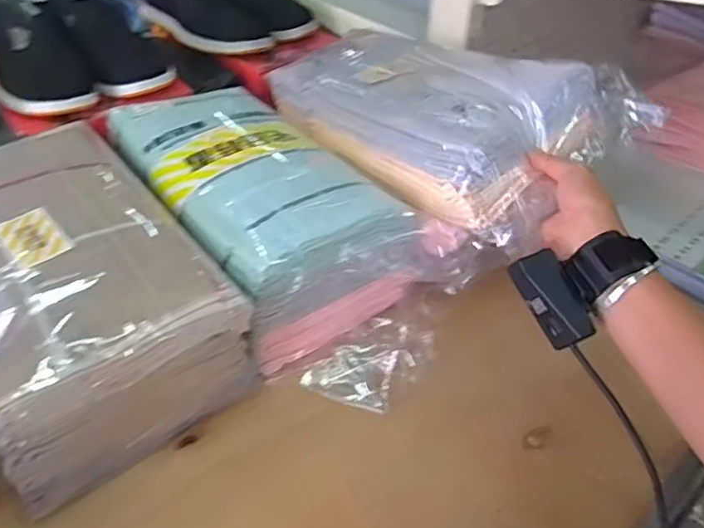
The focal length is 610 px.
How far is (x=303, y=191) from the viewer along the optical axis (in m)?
0.537

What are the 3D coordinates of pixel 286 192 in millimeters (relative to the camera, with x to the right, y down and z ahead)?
(-59, -66, 538)

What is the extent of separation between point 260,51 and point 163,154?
1.015 ft

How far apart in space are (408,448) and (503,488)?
0.079 meters

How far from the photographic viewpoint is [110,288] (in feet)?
1.429

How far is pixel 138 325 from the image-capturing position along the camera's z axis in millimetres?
428

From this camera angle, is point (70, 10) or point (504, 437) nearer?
point (504, 437)

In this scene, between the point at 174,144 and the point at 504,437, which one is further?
the point at 174,144

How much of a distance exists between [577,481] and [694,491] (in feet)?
0.276

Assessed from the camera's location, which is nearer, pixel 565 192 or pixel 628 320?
pixel 628 320

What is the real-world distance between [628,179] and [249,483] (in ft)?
1.844

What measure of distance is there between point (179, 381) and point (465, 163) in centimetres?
28.4

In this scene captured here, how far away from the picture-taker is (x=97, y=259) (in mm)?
447

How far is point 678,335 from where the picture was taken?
1.346ft

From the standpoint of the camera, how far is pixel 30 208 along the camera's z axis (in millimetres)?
505

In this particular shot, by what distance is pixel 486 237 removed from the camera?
509mm

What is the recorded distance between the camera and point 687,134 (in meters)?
0.862

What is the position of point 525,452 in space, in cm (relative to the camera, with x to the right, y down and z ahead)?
(13.6, 14.6, 49.7)

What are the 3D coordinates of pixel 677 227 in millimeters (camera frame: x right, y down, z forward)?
(401, -47, 748)

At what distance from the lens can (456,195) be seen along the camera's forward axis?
20.35 inches

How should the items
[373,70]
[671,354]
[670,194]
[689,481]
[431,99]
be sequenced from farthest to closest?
[670,194] → [373,70] → [431,99] → [689,481] → [671,354]

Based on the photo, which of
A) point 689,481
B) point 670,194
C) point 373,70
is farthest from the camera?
point 670,194

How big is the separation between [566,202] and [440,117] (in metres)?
0.138
